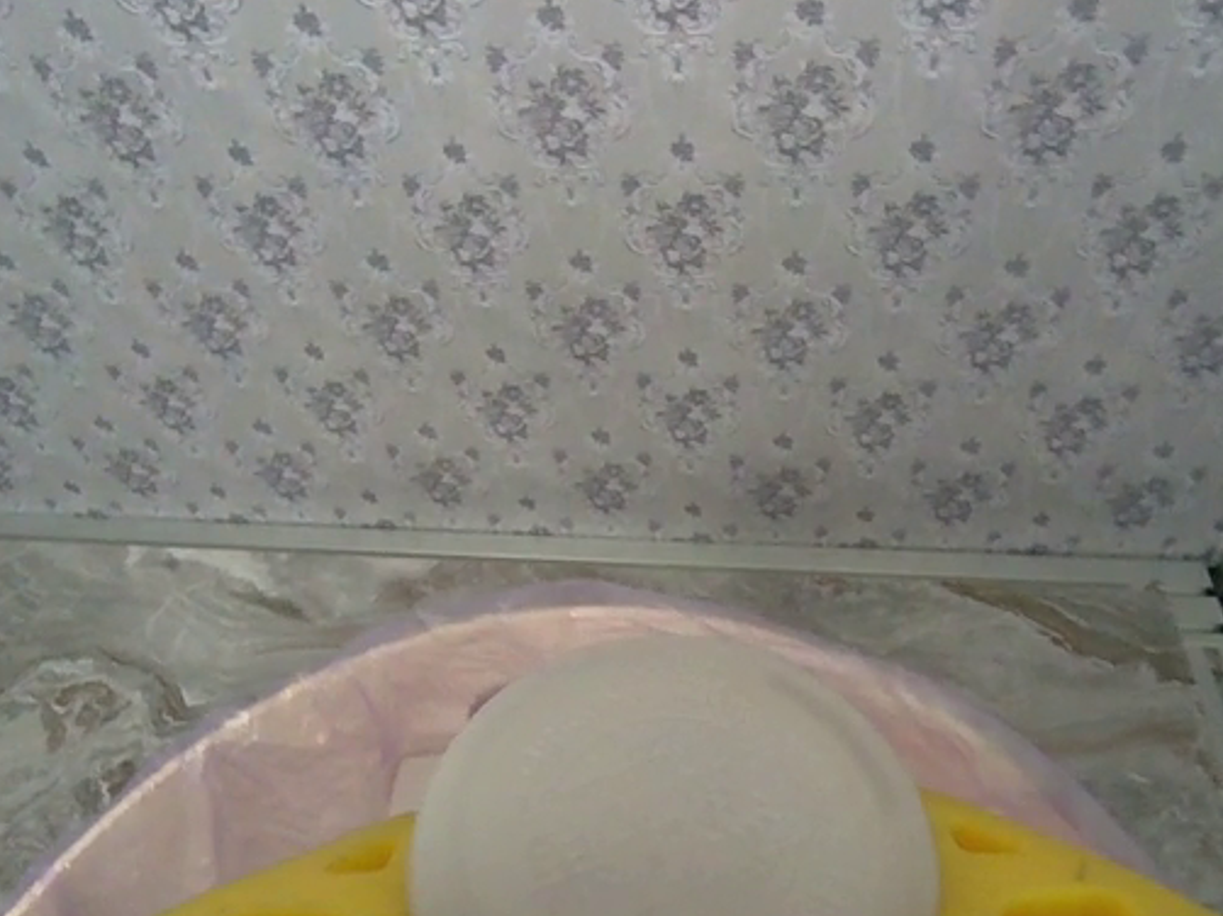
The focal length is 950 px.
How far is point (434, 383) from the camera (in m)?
0.596
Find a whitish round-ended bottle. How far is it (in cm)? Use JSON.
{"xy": [673, 863], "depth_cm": 6.6}
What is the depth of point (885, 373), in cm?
55.6
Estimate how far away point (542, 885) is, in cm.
6.5
